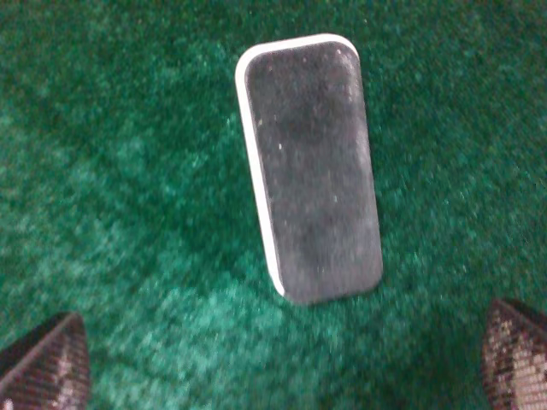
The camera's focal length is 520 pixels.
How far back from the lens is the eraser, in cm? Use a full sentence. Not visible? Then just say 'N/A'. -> The camera depth at the eraser is 25 cm.
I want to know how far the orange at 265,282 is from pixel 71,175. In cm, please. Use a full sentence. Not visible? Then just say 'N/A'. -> N/A
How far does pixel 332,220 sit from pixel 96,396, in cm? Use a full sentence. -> The real-world distance between pixel 96,396 and pixel 332,220 is approximately 17 cm.
